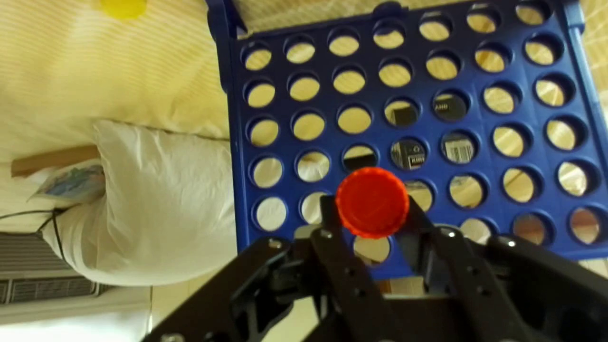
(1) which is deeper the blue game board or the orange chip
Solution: the blue game board
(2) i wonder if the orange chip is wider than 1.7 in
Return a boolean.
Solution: false
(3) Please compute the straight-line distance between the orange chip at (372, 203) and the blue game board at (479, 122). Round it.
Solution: roughly 5 in
